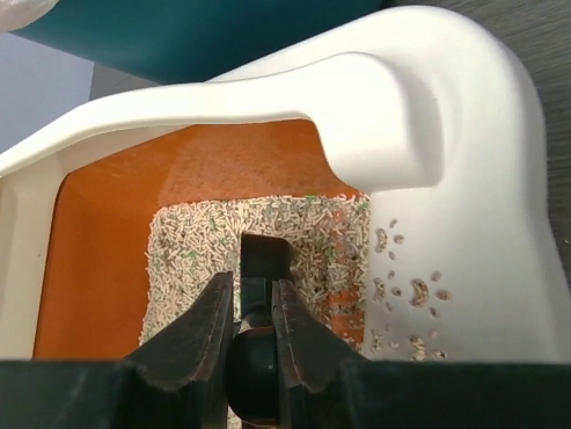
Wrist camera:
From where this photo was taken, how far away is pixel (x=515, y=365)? 3.5 centimetres.
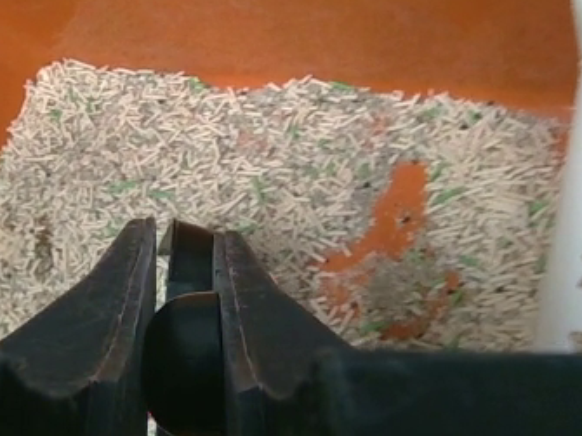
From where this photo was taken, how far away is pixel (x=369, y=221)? 26.9 centimetres.
